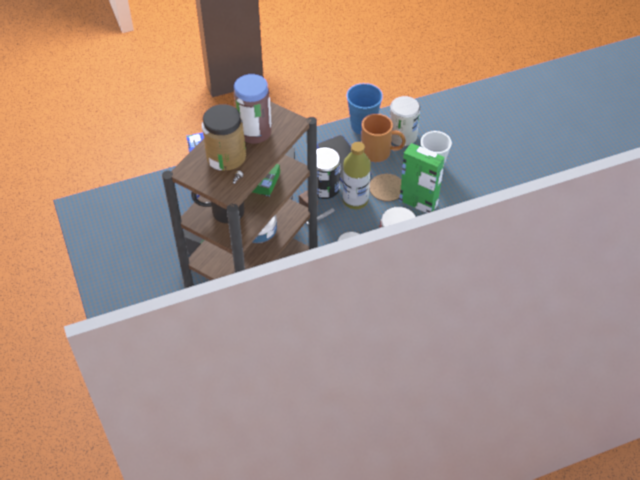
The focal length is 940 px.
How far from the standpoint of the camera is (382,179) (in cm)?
232.5

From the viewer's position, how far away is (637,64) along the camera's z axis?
2.587 meters

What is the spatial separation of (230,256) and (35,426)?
113.4cm

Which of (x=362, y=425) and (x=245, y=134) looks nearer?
(x=245, y=134)

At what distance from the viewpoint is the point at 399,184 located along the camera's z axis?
2315 mm

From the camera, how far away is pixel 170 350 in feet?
4.873

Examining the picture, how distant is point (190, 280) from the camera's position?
202.2 cm

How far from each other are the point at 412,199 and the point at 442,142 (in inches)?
6.98

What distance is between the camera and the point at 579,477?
266.9 centimetres

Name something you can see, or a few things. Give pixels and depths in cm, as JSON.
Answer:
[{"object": "can", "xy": [328, 173], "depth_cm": 221.3}, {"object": "box", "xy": [421, 178], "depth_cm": 218.3}]

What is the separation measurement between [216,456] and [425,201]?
0.797 m

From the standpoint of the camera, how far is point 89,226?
2.240 meters

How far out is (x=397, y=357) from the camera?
1792 mm

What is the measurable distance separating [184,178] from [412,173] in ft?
2.087

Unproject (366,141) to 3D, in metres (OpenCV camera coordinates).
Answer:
(0.115, -0.243, 2.322)

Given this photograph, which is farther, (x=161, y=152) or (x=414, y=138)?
(x=161, y=152)

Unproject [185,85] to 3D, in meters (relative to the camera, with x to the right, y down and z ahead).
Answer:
(-0.524, -0.601, 3.663)

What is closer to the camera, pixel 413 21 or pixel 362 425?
pixel 362 425
